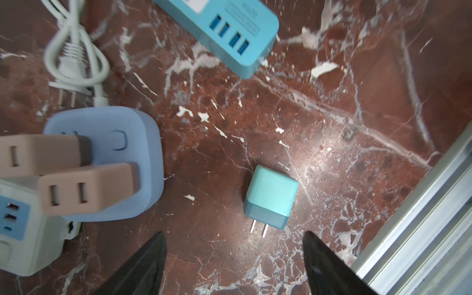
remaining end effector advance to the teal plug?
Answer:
56 mm
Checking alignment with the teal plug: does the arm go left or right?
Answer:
right
